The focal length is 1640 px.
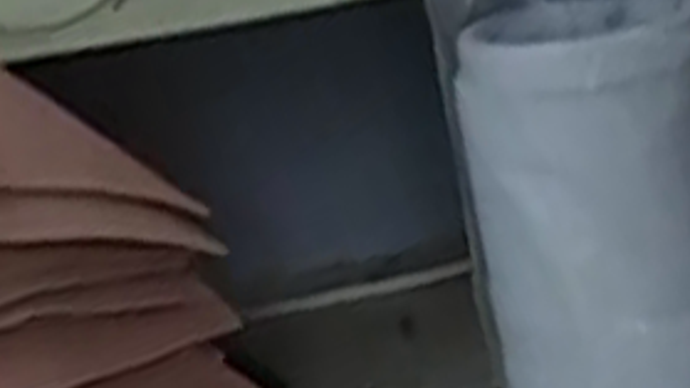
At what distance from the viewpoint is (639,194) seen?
22.75 inches

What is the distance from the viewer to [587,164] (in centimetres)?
56.1

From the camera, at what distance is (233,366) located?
563 millimetres

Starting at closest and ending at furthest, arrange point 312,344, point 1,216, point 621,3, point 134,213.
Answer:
point 1,216 → point 134,213 → point 621,3 → point 312,344

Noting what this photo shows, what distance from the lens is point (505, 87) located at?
0.57 m

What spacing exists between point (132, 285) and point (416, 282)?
0.39m

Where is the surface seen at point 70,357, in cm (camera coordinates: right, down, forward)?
(-8.0, 4.8, 48.3)

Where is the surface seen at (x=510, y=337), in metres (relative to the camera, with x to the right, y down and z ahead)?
(0.064, 0.056, 0.632)

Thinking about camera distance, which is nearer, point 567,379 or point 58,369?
point 58,369

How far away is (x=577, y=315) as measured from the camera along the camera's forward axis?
60.3cm

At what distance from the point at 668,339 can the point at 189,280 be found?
18.5 centimetres

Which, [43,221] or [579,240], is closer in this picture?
[43,221]

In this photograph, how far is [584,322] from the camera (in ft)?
1.98

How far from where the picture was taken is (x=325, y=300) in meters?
0.89

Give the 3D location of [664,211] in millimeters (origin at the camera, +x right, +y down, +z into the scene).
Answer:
(115, 6, 587)

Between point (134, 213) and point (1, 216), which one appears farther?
point (134, 213)

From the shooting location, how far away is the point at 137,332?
509mm

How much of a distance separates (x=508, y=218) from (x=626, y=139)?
0.194 ft

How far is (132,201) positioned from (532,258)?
0.16 metres

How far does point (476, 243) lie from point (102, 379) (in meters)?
0.19

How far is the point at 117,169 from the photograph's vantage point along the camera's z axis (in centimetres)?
54.0

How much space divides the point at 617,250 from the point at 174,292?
161mm

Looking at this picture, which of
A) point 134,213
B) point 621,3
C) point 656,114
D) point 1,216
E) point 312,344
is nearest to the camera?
point 1,216
